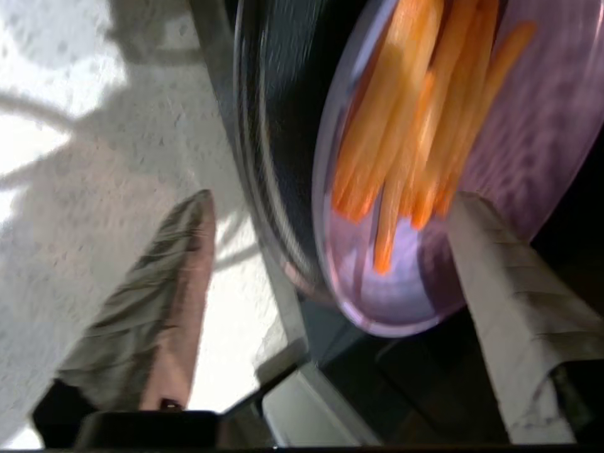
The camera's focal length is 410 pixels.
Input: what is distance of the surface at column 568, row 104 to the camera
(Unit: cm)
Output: Around 20.4 cm
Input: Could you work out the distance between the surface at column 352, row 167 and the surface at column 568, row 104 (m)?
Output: Around 0.132 m
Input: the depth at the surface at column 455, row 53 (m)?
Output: Around 0.146 m
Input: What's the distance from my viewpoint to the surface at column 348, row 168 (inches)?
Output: Around 5.8 in
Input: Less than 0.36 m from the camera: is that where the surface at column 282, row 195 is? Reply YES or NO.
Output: YES
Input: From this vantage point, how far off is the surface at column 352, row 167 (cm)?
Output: Around 14.8 cm
